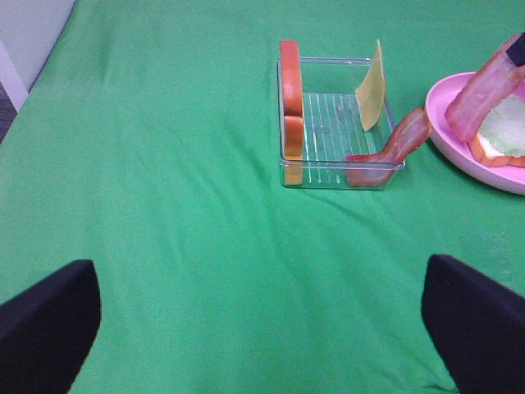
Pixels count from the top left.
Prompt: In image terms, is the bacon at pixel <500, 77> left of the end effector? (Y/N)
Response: N

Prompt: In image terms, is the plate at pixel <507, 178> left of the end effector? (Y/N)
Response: N

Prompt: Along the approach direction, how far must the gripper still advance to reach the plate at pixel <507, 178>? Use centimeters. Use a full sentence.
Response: For the fingertips to be even with the plate at pixel <507, 178>, the arm must advance 30.6 centimeters.

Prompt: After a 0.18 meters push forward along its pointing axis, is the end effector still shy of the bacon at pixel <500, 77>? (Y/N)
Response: Y

